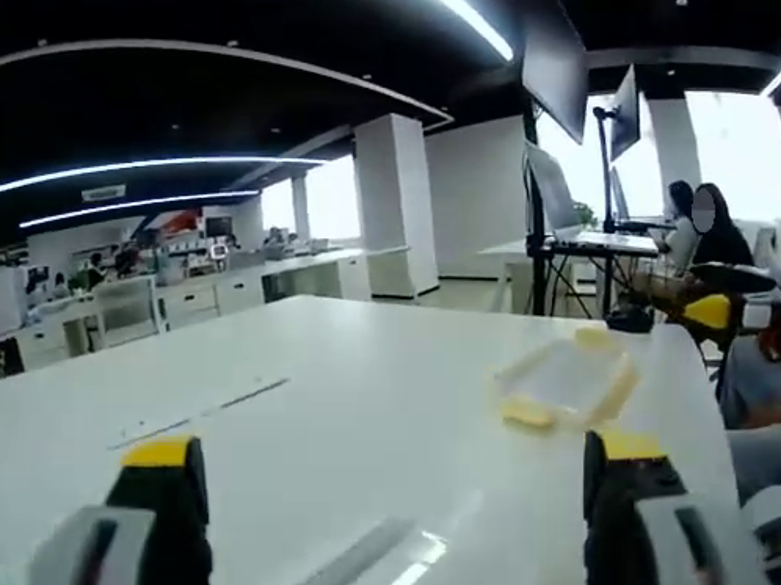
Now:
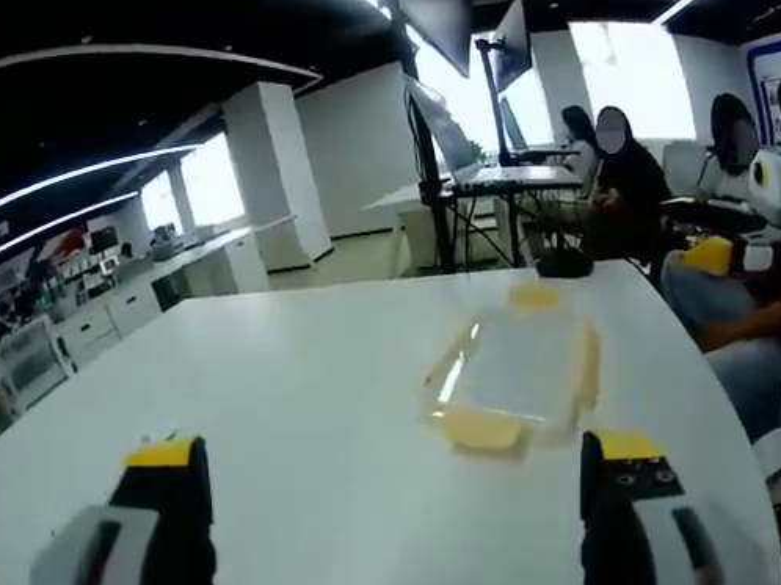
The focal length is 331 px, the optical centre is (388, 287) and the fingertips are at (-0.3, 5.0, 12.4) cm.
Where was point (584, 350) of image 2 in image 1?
[620, 379]
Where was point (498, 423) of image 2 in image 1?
[541, 407]
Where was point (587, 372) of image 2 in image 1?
[617, 393]
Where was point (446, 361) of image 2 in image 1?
[515, 369]
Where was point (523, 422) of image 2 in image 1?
[559, 411]
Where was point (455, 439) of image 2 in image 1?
[507, 413]
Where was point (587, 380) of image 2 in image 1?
[616, 398]
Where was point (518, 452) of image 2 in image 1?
[549, 430]
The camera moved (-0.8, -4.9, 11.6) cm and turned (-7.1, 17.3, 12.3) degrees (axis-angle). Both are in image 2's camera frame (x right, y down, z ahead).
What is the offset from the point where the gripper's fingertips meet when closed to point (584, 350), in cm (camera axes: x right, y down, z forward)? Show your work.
Match in image 1: (620, 379)
Lens distortion: too large to triangulate
Estimated depth ≈ 28.0 cm
Right of the camera ≈ 19.2 cm
Down from the camera ≈ 6.2 cm
From the fingertips = (right, down, depth) - fingertips = (19.2, 6.2, 28.0) - (-0.3, 5.0, 12.4) = (19.5, 1.2, 15.6) cm
Between the fingers? no
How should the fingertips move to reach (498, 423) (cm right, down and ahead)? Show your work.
Match in image 1: (541, 407)
Lens distortion: noticeable, but triangulation still works here
Corrected for the turn = (541, 407) rotated by (7.1, -17.3, -12.3) degrees = (444, 333)
Shift in y = 333 - 423 = -90 px
Pixels from centre = 333 - 287 = 46 px
Depth = (focal length * move down - pixels from centre * move ahead) / shift = (331 * (-4.9) - 46 * 11.6) / (-90) = (-1621.9 - 533.6) / (-90) = -2155.5 / (-90) = 23.9 cm
Right of the camera ≈ 8.8 cm
Down from the camera ≈ 10.9 cm
From the fingertips = (right, down, depth) - fingertips = (8.8, 10.9, 23.9) - (-0.3, 5.0, 12.4) = (9.1, 5.9, 11.5) cm
Between the fingers? no
